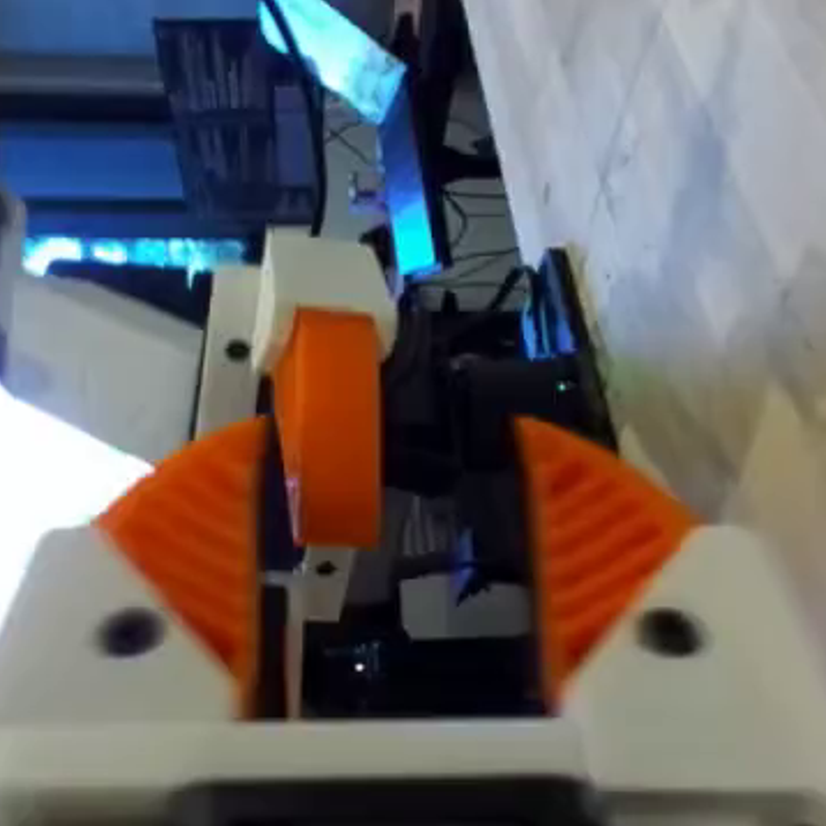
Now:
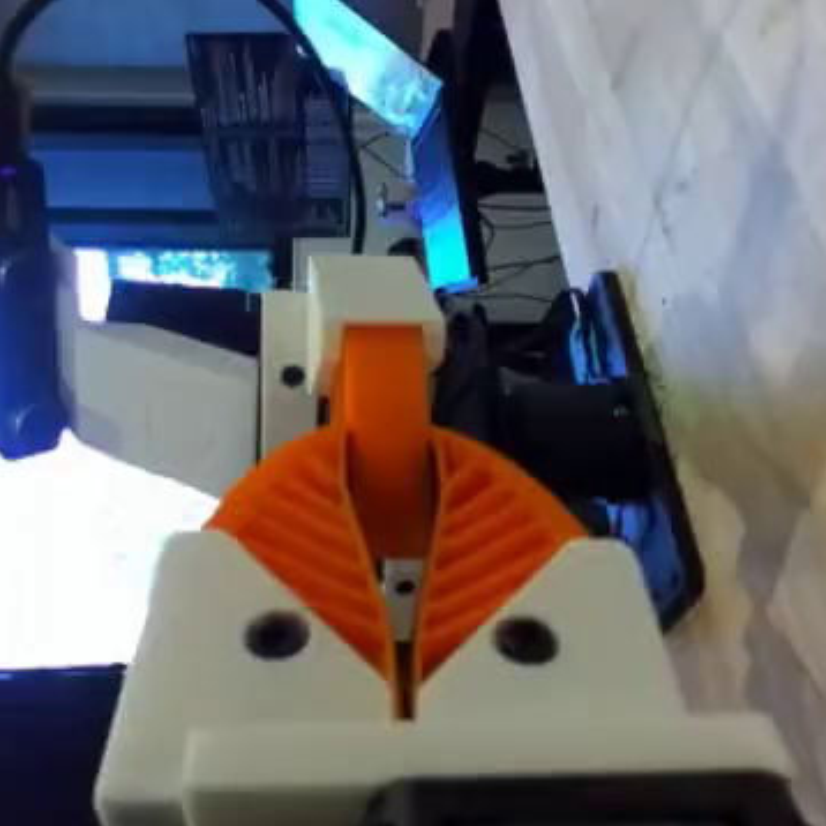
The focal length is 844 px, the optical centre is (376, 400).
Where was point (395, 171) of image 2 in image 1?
[366, 160]
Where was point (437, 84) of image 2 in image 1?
[401, 68]
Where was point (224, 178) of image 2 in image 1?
[196, 166]
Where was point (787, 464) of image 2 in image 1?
[718, 433]
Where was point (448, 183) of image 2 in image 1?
[414, 168]
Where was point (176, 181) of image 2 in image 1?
[147, 170]
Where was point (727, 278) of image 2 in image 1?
[665, 251]
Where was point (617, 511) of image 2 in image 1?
hidden
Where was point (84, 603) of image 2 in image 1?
hidden
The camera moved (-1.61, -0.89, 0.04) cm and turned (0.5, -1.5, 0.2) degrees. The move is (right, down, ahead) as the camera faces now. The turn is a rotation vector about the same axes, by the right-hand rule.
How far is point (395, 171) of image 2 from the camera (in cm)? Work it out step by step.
Match in image 1: (366, 160)
Lens distortion: small
Without the rotation = (366, 160) rotated by (-0.5, 1.5, -0.2) degrees = (387, 168)
Shift in x = 387 − 395 = -8 px, too small to triangulate
Depth ≈ 161.0 cm
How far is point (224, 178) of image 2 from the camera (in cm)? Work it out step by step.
Match in image 1: (196, 166)
Lens distortion: small
Without the rotation = (196, 166) rotated by (-0.5, 1.5, -0.2) degrees = (219, 176)
Shift in x = 219 − 224 = -5 px, too small to triangulate
Depth ≈ 177.6 cm
